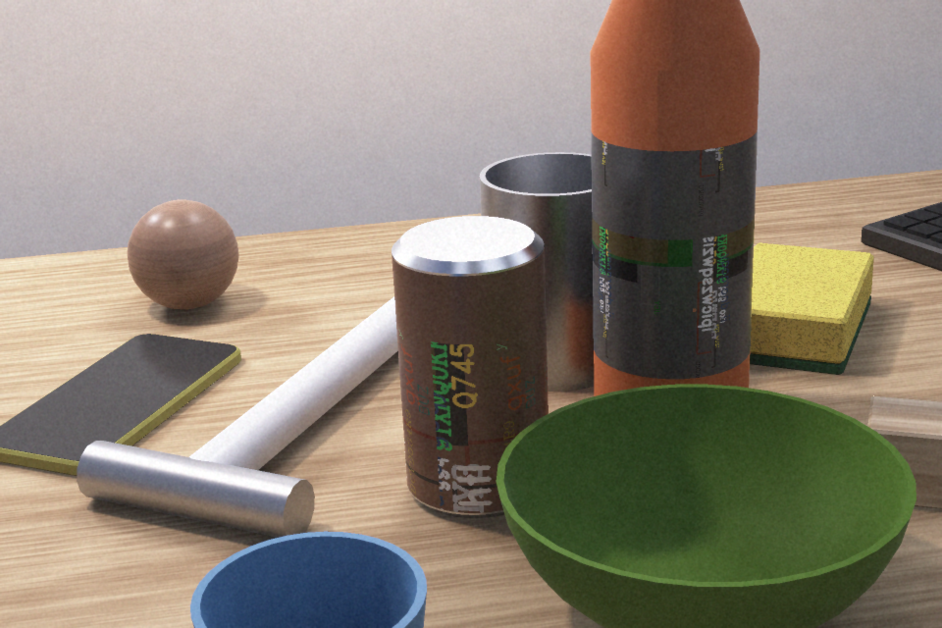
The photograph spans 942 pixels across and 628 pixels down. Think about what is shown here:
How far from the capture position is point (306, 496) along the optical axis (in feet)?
2.10

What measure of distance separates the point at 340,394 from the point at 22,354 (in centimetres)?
21.3

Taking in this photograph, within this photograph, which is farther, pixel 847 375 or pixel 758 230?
pixel 758 230

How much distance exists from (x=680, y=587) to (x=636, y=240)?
0.21m

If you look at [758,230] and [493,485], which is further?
[758,230]

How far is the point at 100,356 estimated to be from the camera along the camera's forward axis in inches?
32.78

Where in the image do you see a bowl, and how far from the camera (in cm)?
[706,506], 62.5 cm

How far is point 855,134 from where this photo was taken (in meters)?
1.23

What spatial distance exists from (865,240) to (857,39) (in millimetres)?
313

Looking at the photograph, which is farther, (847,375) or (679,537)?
(847,375)

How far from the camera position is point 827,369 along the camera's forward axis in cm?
76.8

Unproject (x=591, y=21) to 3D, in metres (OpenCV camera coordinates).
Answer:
(0.095, -0.231, 1.150)

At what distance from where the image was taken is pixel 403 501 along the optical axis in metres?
0.66

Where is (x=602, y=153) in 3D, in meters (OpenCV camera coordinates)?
(0.060, -0.073, 0.659)

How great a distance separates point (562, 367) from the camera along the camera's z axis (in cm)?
75.9

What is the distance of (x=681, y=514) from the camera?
24.59 inches

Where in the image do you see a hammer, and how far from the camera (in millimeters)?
[243, 447], 674 millimeters

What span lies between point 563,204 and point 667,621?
0.899 feet

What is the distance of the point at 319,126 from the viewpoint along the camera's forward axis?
45.07 inches
